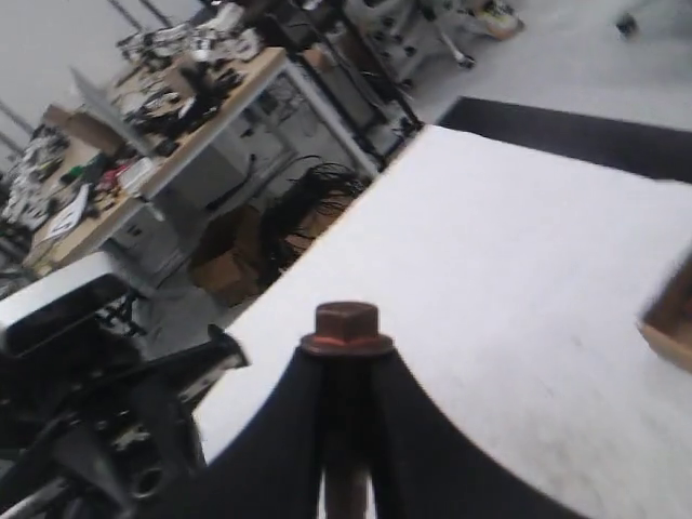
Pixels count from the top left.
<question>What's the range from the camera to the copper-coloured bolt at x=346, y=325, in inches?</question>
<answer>4.3 in</answer>
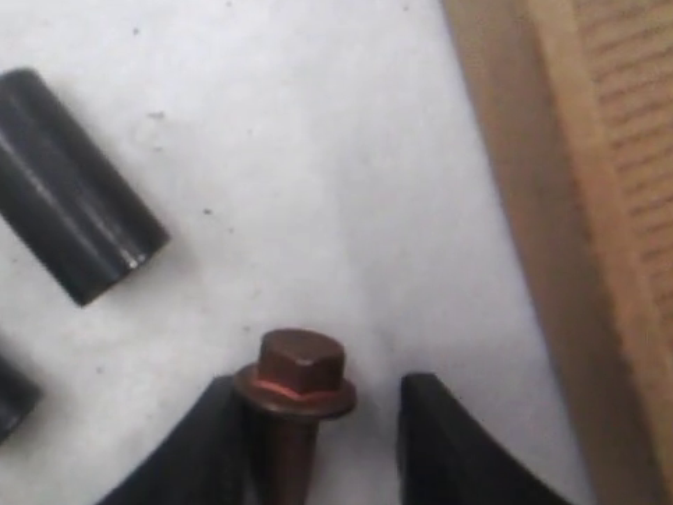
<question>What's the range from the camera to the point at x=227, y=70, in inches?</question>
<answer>4.5 in</answer>
